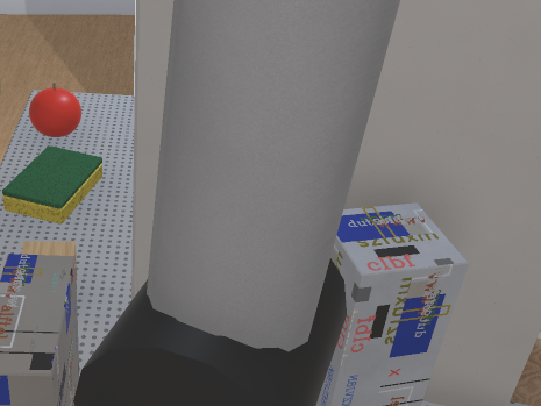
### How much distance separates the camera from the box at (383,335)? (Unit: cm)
46.9 centimeters, roughly.

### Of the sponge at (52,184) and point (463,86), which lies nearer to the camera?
Point (463,86), by the look of it.

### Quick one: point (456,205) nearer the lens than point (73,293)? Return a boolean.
False

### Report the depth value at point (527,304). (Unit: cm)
54.1 centimeters or so.

